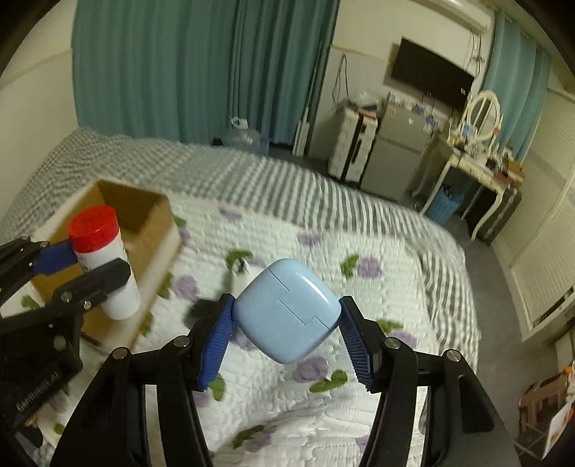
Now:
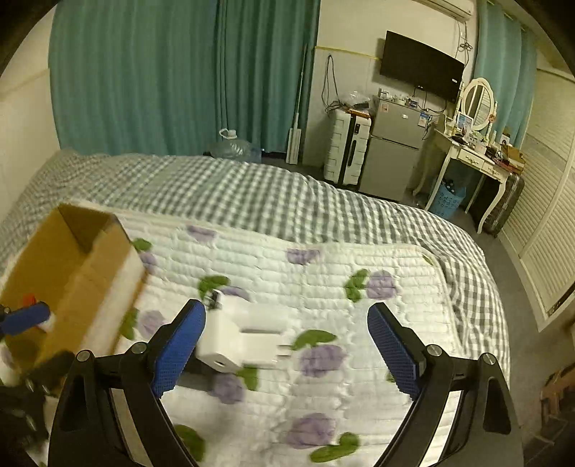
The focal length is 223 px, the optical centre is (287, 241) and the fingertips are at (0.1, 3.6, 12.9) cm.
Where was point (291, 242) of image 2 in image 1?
[301, 228]
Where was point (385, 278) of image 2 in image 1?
[372, 262]
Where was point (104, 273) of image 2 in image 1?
[154, 241]
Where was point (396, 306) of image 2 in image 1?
[379, 284]
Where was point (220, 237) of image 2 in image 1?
[246, 219]
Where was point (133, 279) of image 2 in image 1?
[172, 249]
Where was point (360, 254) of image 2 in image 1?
[354, 242]
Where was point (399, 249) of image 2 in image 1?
[386, 241]
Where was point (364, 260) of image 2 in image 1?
[357, 247]
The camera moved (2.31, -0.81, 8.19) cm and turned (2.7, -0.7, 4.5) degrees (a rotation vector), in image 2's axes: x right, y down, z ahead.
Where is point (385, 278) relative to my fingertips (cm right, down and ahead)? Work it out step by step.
In image 1: (372, 262)
Lens distortion: too large to triangulate
Depth ≈ 27.0 cm
Right of the camera ≈ 12.8 cm
Down from the camera ≈ 4.9 cm
Offset = (right, down, depth) − fingertips = (12.8, 4.9, 27.0) − (0.1, 3.6, 12.9) = (12.7, 1.3, 14.1) cm
Would closing now pinch that exact spot? no
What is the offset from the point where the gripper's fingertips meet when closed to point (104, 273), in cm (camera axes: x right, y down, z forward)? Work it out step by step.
In image 1: (154, 241)
Lens distortion: too large to triangulate
Depth ≈ 17.1 cm
Right of the camera ≈ -19.2 cm
Down from the camera ≈ 3.4 cm
Offset = (right, down, depth) − fingertips = (-19.2, 3.4, 17.1) − (0.1, 3.6, 12.9) = (-19.3, -0.2, 4.2) cm
Would closing now pinch that exact spot? no
